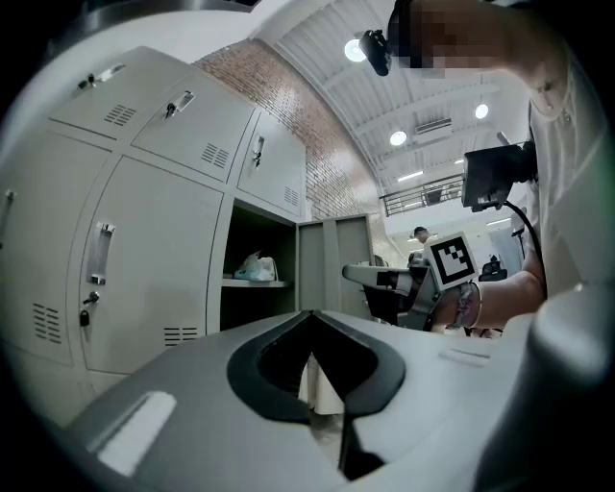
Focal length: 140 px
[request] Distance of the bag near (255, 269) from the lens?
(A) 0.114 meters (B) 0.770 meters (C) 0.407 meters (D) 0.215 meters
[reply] (C) 0.407 meters
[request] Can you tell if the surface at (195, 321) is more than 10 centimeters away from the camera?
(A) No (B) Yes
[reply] (B) Yes
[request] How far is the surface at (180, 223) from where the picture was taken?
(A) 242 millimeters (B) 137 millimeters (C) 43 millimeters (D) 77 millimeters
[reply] (A) 242 millimeters
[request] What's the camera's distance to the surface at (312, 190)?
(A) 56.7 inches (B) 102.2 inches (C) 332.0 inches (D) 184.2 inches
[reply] (A) 56.7 inches
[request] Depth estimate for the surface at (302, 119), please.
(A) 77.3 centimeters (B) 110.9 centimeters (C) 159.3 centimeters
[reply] (C) 159.3 centimeters
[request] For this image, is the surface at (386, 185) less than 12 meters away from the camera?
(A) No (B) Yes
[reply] (B) Yes
